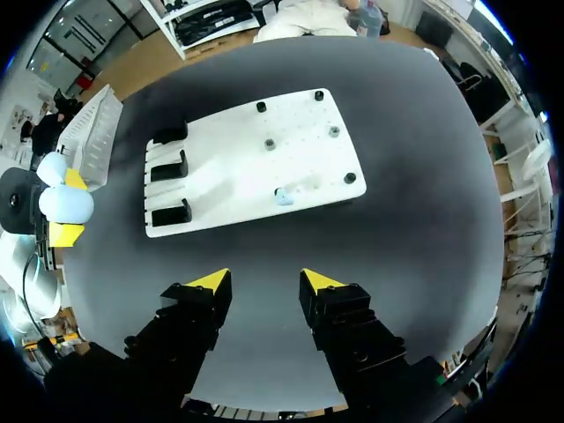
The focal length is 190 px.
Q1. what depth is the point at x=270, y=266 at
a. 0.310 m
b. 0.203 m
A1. b

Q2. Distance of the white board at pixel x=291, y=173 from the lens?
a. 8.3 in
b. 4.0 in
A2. a

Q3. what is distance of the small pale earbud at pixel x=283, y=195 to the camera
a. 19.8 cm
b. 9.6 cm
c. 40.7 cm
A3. a

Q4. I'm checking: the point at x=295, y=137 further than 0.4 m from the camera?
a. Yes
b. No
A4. b

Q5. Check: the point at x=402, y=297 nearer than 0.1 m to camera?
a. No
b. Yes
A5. a

